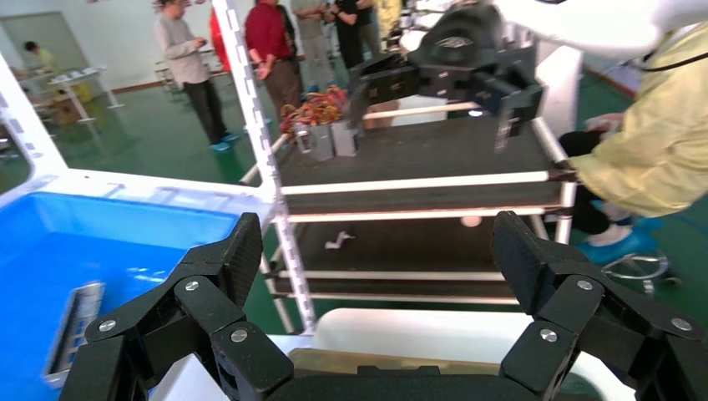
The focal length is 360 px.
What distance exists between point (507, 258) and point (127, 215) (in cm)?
57.7

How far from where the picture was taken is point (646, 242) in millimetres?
1852

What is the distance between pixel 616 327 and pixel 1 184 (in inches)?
193.56

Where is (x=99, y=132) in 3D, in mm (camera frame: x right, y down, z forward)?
(-3233, -917, 4561)

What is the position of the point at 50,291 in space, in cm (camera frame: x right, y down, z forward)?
(-40.8, 11.6, 48.3)

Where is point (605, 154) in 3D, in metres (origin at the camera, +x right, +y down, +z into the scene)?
(1.080, -0.218, 1.552)

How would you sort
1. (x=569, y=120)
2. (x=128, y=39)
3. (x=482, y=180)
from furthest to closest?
(x=128, y=39), (x=569, y=120), (x=482, y=180)

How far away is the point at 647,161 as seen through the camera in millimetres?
1461

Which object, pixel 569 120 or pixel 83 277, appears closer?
pixel 83 277

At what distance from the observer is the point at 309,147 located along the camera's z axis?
1.579 meters

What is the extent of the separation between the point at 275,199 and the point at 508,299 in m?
0.973

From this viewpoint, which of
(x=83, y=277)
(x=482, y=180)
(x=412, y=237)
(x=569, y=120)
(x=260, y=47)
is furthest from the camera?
(x=260, y=47)

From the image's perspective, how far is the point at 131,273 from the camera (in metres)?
0.513

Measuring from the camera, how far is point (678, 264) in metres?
2.095

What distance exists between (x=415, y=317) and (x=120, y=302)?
1.778 ft

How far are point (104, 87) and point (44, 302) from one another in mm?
6700

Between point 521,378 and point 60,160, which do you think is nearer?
point 521,378

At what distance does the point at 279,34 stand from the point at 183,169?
166.3cm

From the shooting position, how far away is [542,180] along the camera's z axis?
105.9 cm

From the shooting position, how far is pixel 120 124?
4.755 m

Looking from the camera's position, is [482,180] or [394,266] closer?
[482,180]

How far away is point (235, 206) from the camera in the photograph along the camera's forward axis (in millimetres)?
664

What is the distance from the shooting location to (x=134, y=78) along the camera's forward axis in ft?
18.894
